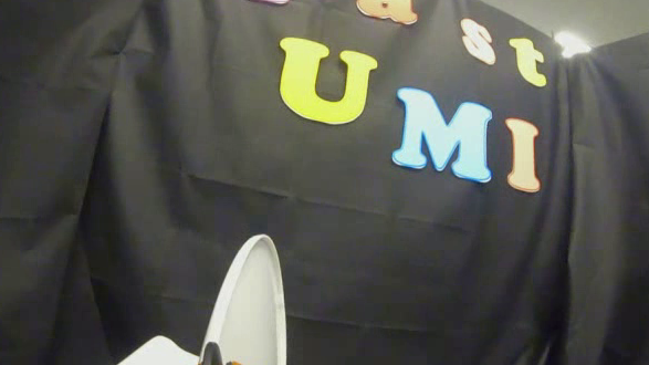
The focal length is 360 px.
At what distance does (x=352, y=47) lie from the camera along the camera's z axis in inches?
44.05

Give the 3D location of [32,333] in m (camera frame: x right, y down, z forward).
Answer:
(-0.722, 0.438, 0.621)

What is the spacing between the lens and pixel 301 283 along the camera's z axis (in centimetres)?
100.3

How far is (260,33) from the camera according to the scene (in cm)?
105.1

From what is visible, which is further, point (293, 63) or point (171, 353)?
point (293, 63)

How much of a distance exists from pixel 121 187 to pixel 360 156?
2.266 feet

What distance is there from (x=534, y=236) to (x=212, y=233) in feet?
3.787

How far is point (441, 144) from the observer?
3.768 ft

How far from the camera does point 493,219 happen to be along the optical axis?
1.175 meters

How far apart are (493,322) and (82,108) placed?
5.134 feet

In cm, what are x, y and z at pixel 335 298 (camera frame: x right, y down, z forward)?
(4.5, 38.5, 102.3)

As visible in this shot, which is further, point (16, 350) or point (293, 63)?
point (293, 63)

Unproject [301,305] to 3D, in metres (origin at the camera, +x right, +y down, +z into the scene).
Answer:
(-0.055, 0.407, 0.998)

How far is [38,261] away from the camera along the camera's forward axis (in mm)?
660

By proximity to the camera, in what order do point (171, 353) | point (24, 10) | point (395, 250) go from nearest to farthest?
1. point (171, 353)
2. point (24, 10)
3. point (395, 250)

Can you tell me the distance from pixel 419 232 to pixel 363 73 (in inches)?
23.17

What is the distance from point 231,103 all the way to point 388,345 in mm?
982

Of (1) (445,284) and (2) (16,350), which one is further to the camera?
(1) (445,284)

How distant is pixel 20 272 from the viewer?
1.999ft

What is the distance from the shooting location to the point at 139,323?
2.851 ft

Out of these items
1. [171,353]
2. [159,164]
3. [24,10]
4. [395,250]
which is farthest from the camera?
[395,250]

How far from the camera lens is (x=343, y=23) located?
1.124m

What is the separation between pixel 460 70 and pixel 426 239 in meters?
0.691
